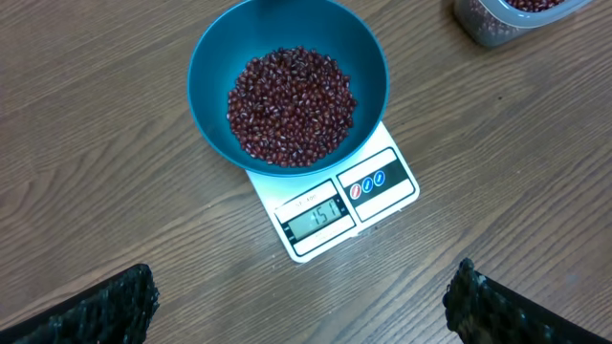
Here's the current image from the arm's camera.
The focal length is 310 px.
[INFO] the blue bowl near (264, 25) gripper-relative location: Left: 4 centimetres, then up: 7 centimetres, then forward: 26 centimetres
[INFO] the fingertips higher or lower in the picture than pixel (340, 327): Higher
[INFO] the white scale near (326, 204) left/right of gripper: Right
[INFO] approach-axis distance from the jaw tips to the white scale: 20 centimetres
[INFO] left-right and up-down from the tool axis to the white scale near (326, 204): Right: 2 centimetres, then down: 10 centimetres
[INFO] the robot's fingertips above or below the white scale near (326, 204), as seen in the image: Below
